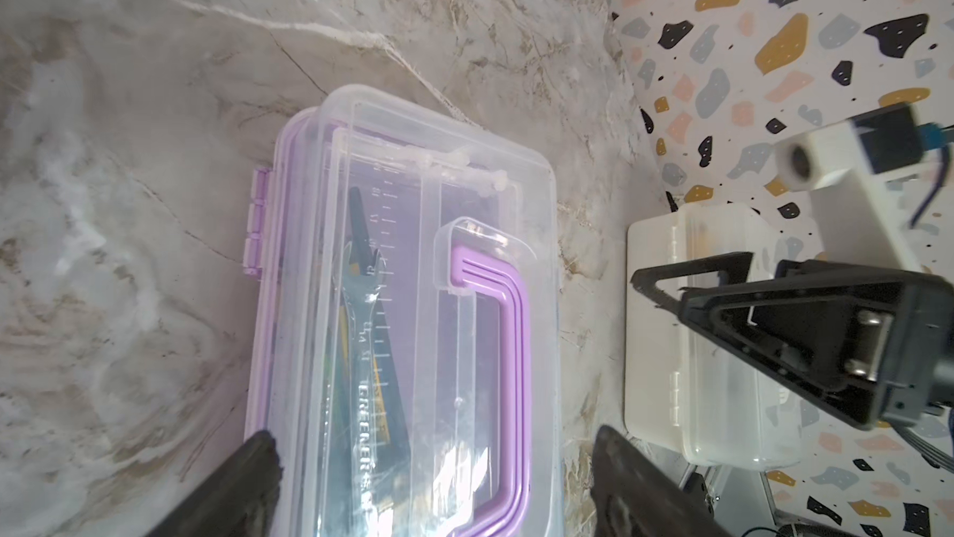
Distance from the claw tips to the handle at column 479, row 273 is estimated at 3.4 in.
